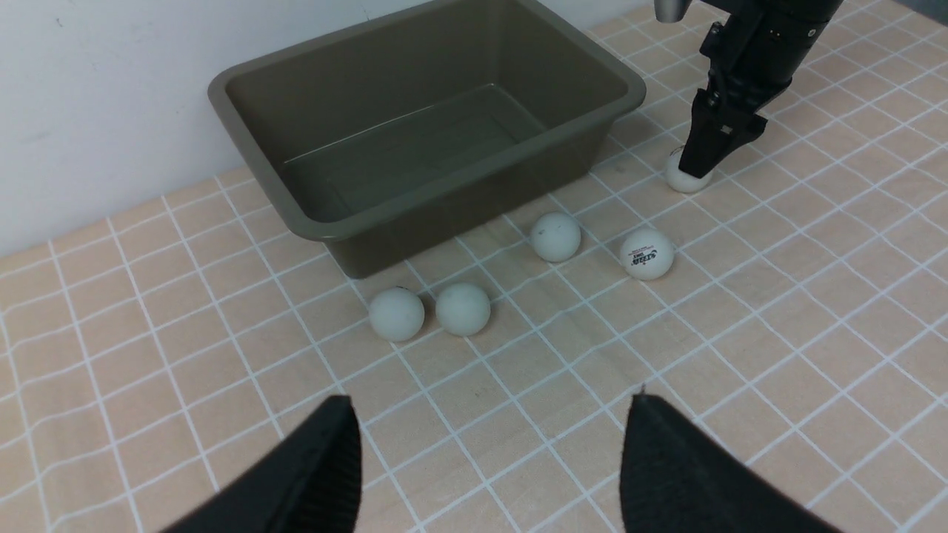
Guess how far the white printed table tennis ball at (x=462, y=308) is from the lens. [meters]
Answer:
About 0.468 m.
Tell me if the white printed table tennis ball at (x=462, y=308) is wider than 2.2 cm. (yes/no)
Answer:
Yes.
